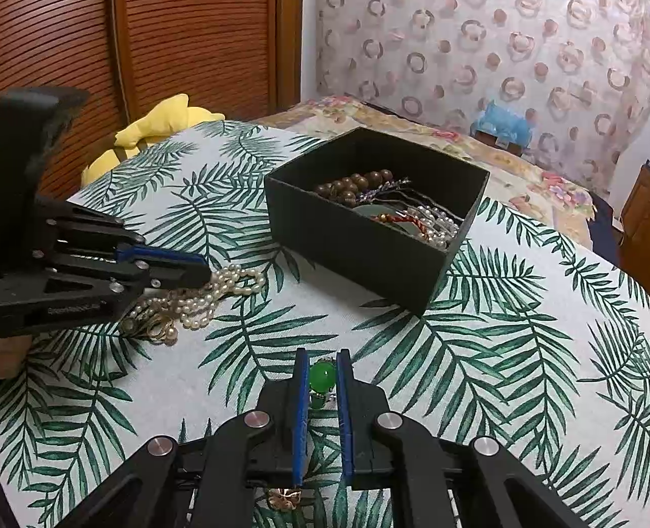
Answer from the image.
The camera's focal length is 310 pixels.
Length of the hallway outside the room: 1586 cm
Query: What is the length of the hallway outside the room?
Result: 1586 cm
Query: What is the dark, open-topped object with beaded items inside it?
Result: It is a black box holding beads and jewelry.
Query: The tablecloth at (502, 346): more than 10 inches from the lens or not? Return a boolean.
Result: false
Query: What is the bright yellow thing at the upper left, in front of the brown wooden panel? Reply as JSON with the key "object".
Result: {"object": "yellow cloth or soft item"}
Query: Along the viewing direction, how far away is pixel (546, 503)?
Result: 1.6 inches
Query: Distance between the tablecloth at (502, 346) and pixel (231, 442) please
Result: 6.9 inches
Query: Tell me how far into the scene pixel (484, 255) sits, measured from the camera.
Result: 9.3 inches
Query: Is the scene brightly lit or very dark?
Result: Brightly lit
